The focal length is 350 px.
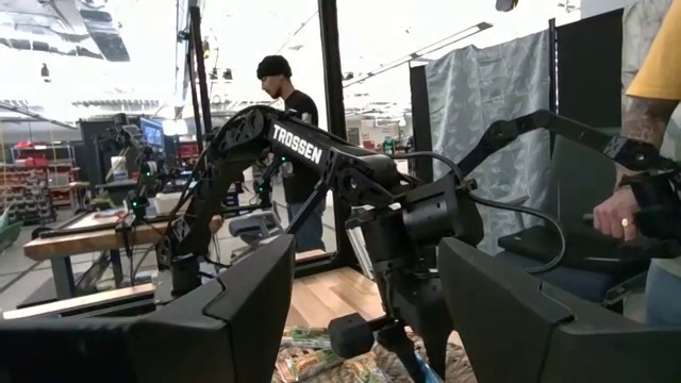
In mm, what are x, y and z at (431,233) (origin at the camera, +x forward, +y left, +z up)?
(354, -90, -41)

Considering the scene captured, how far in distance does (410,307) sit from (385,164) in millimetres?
159

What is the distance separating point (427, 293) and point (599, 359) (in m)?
0.307

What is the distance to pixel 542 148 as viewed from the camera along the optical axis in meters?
2.410

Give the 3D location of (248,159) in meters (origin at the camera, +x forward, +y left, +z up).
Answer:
(0.562, 0.155, 0.057)

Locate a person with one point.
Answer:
(303,106)

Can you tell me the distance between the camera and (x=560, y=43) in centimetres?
227.8

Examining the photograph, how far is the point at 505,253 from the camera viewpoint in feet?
6.602

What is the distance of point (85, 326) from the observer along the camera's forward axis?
3.4 centimetres

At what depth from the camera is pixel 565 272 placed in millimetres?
1628

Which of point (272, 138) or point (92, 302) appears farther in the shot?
point (92, 302)

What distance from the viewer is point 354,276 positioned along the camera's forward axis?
814 millimetres

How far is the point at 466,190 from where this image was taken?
0.351 metres

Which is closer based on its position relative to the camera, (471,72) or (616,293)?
(616,293)

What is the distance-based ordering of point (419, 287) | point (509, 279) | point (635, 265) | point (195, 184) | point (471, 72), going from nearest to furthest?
point (509, 279) → point (419, 287) → point (195, 184) → point (635, 265) → point (471, 72)

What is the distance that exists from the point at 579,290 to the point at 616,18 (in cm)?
164.1

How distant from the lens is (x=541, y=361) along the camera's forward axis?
6.1 centimetres

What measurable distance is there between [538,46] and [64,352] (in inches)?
115.03
